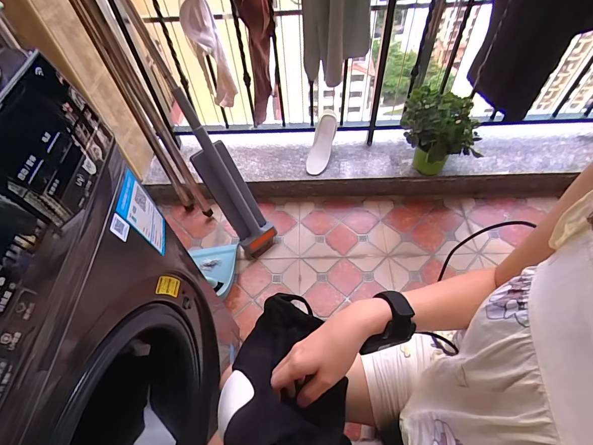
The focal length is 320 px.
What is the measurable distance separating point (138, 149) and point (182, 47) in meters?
0.400

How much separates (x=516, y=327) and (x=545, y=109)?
1.378 m

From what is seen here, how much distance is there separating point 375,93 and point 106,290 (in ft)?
3.400

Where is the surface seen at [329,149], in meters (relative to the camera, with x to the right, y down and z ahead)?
(0.133, -0.290, 1.273)

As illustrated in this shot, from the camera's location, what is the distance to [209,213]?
1.202 meters

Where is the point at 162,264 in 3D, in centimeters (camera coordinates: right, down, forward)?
(-34.7, 10.9, 83.4)

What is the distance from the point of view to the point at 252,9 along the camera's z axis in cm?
94.3

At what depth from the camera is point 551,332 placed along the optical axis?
213 mm

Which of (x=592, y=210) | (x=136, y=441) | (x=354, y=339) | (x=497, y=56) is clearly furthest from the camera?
(x=497, y=56)

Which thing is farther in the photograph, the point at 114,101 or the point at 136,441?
the point at 114,101

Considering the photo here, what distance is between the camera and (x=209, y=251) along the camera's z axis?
3.631ft

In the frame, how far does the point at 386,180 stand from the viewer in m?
1.192

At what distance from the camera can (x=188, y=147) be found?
4.350 feet

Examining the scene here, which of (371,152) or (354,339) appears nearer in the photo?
(354,339)

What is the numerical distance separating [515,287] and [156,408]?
57.8 cm

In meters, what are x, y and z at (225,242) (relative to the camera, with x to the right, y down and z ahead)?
(-0.255, 0.072, 1.156)

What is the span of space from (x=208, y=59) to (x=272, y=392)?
0.980 metres

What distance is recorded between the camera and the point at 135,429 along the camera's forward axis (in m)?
0.524

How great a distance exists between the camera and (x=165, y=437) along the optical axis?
0.543 metres

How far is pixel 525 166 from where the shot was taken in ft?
3.894

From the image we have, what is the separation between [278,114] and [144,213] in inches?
36.24

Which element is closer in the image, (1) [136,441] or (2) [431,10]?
(1) [136,441]

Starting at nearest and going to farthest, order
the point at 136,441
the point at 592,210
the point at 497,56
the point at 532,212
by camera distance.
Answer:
1. the point at 592,210
2. the point at 136,441
3. the point at 497,56
4. the point at 532,212
